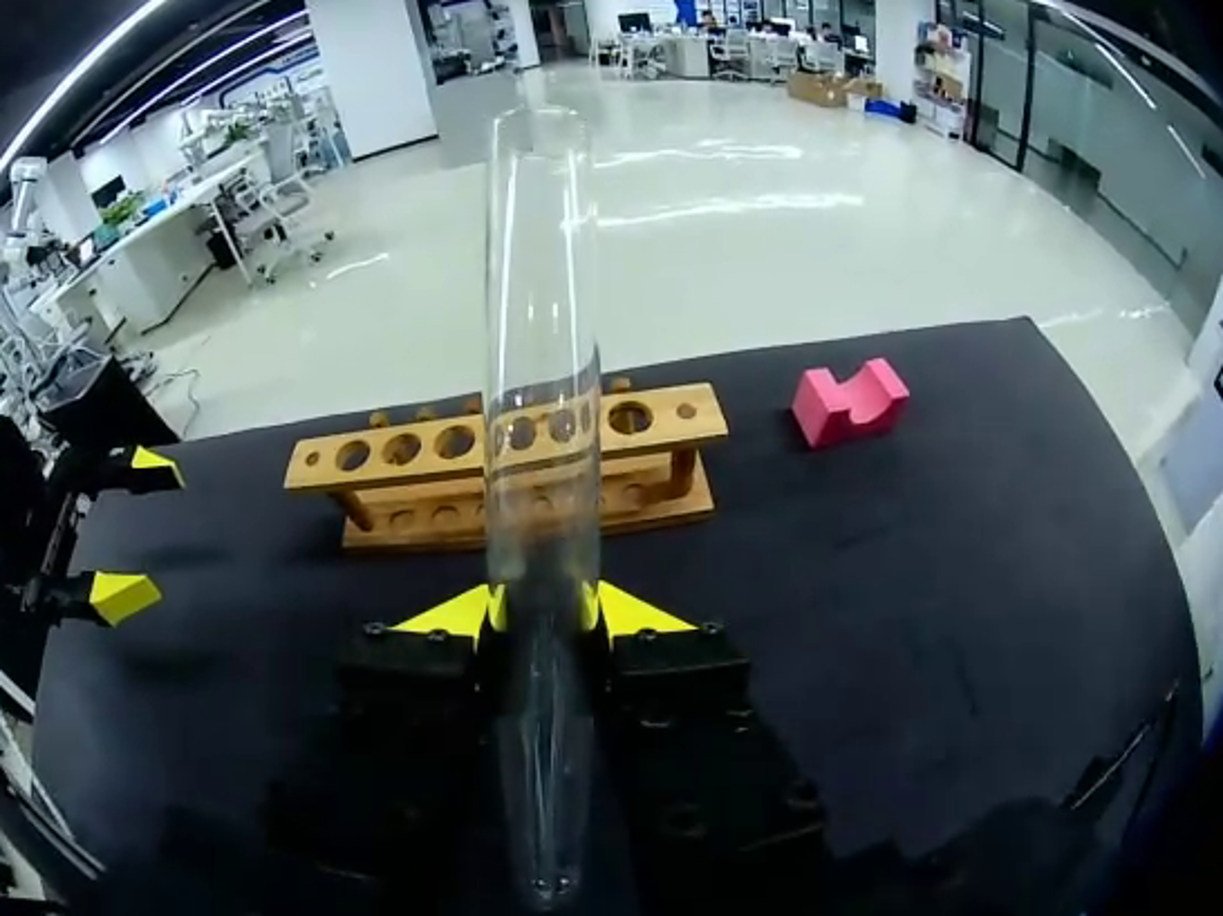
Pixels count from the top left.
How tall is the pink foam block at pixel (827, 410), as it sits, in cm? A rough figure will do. Roughly 4 cm
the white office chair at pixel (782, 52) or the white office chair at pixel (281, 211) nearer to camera The white office chair at pixel (281, 211)
